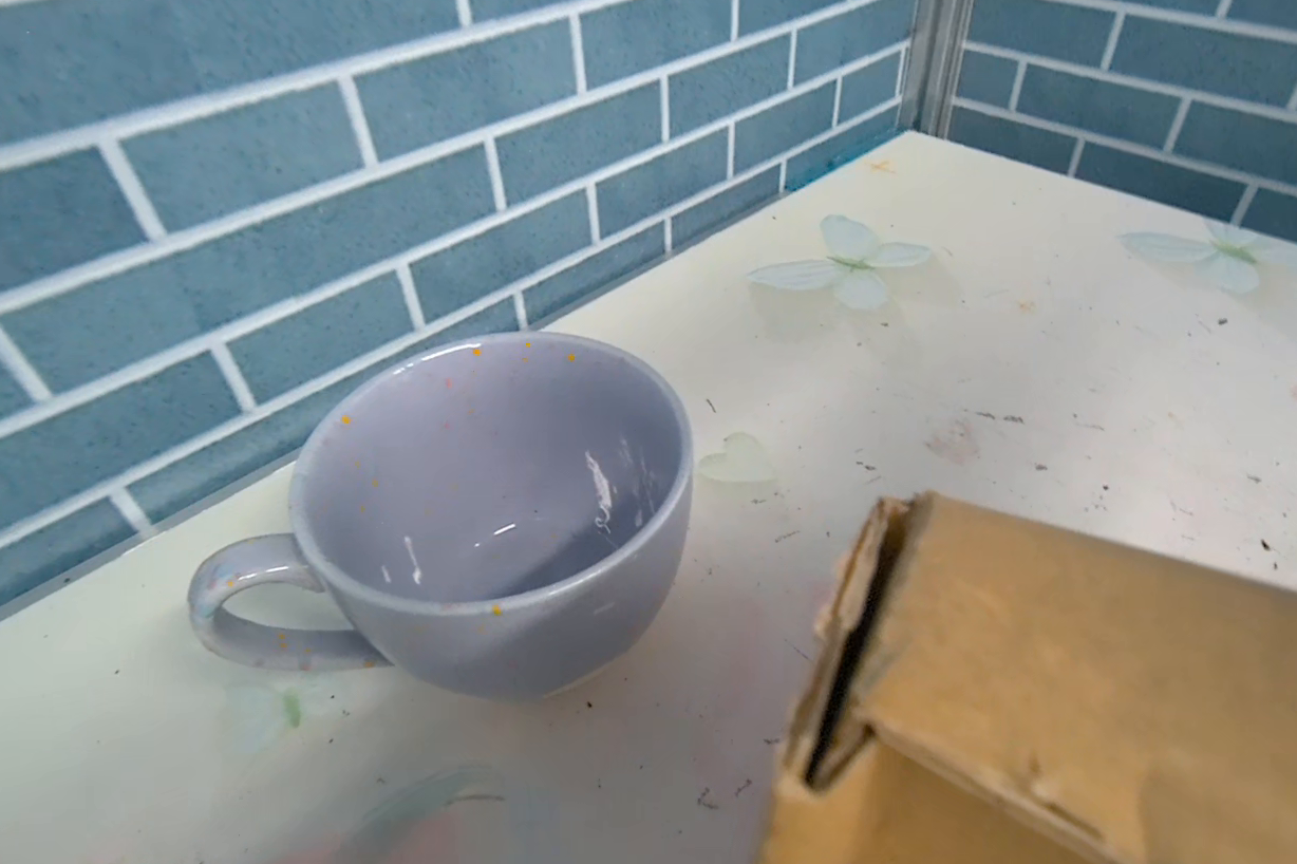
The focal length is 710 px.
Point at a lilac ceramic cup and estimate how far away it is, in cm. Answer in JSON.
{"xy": [492, 482], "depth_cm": 27.9}
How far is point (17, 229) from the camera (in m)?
0.248
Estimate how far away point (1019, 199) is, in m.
0.502
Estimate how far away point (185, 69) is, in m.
0.261
